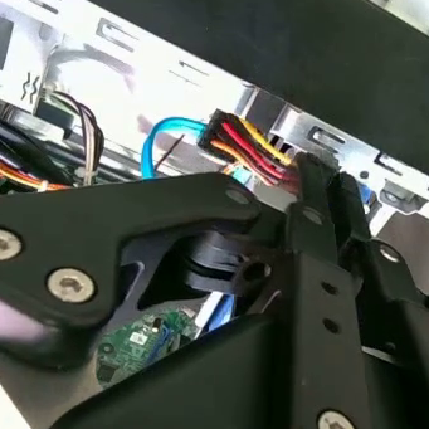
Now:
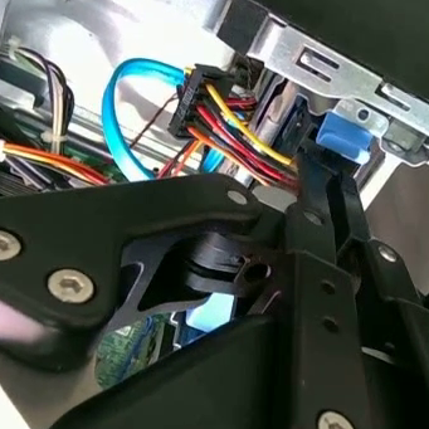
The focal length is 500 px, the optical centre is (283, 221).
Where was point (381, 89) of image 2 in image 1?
[379, 159]
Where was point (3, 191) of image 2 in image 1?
hidden
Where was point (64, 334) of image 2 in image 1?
on the gripper
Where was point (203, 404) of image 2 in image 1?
on the gripper
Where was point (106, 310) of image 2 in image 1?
on the gripper
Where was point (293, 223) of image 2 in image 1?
on the gripper
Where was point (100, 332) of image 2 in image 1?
on the gripper
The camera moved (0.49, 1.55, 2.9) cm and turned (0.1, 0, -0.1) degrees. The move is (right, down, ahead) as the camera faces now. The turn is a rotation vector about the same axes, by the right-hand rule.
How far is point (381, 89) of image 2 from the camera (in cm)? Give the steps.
In image 1: (379, 159)
Lens distortion: small
Corrected for the turn = (379, 159) rotated by (-0.1, 0, 0.1) degrees = (379, 160)
Disparity in y = 160 - 89 = 71 px
Pixels from centre = 160 - 221 = -61 px
Depth = (focal length * move down - pixels from centre * move ahead) / disparity = (500 * 1.55 - (-61) * 2.9) / 71 = (775 - (-176.9)) / 71 = 951.9 / 71 = 13.4 cm
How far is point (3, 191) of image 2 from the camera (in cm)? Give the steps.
In image 1: hidden, so can't triangulate
Estimated depth ~ 31.5 cm
